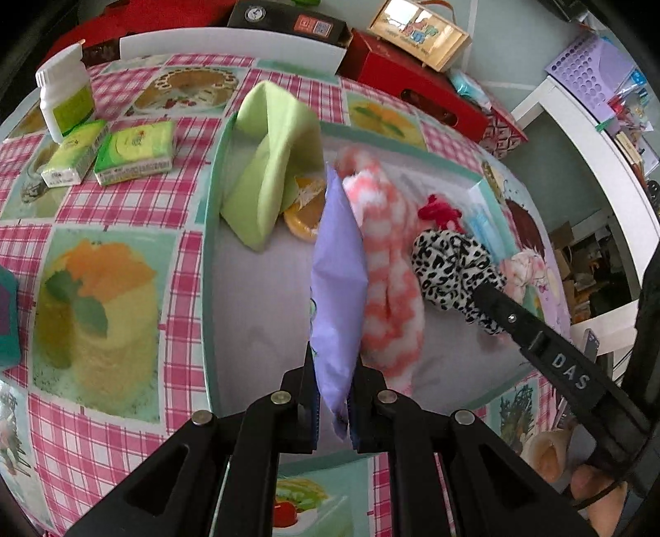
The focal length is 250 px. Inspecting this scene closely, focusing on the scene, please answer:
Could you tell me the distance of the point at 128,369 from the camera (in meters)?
0.10

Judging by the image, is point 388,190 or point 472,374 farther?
point 472,374

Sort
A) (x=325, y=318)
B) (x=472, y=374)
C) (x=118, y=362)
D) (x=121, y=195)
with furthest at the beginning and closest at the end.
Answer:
(x=472, y=374) > (x=121, y=195) > (x=118, y=362) > (x=325, y=318)

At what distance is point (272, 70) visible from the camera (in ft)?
0.76

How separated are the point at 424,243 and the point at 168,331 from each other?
16.1cm

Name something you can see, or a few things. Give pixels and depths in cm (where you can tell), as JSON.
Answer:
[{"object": "purple soft pack", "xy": [336, 281], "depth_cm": 7.0}, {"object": "white bottle", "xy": [66, 95]}, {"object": "white tray", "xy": [248, 289], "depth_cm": 14.1}, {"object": "green cloth", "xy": [268, 165], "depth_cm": 12.6}]

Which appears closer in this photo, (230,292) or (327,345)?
(327,345)

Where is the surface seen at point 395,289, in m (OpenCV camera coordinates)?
(0.035, 0.003, 0.129)

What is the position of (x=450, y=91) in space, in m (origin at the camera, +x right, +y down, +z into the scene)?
(0.253, -0.399, 0.368)

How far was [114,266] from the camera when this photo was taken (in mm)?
115

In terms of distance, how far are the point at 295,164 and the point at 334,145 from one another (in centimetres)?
6.2

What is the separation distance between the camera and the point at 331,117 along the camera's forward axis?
231 mm

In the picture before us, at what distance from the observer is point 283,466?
9.9cm

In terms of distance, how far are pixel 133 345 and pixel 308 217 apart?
130 millimetres

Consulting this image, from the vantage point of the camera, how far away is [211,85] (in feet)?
0.63

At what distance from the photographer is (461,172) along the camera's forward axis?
248mm

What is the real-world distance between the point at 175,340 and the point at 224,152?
0.405 feet

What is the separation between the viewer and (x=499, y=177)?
0.35 m
